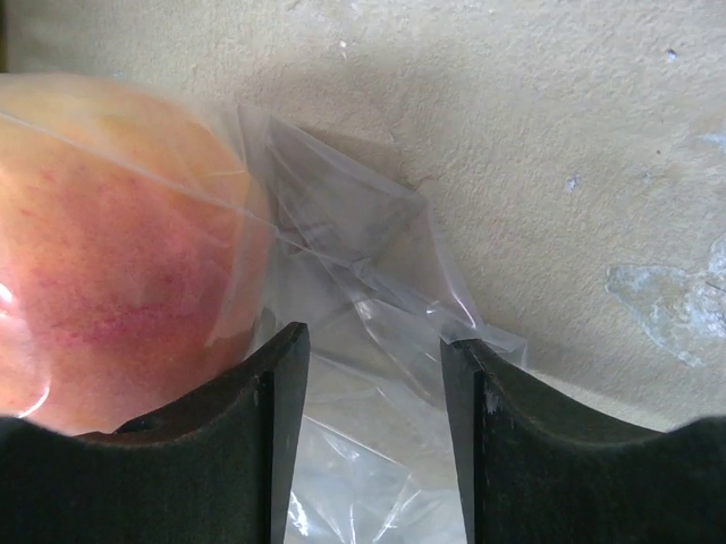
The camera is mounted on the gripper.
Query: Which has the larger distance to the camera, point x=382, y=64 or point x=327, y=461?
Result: point x=327, y=461
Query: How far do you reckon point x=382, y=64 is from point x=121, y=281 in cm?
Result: 8
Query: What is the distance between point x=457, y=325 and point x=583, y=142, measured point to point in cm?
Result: 6
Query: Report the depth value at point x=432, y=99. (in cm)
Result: 12
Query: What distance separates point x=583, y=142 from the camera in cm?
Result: 11
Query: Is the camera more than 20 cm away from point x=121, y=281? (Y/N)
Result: N
